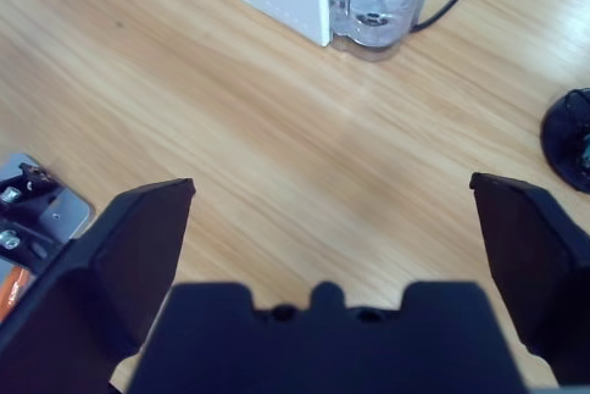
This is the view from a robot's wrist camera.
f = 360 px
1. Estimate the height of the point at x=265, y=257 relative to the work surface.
Its height is 0.0 cm.
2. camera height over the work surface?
It's 34.1 cm up.
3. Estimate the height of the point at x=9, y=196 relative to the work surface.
Its height is 4.0 cm.
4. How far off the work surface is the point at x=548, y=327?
It's 25.5 cm up.
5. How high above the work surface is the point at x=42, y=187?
Its height is 2.3 cm.
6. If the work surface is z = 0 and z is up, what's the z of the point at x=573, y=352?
Its height is 25.8 cm.
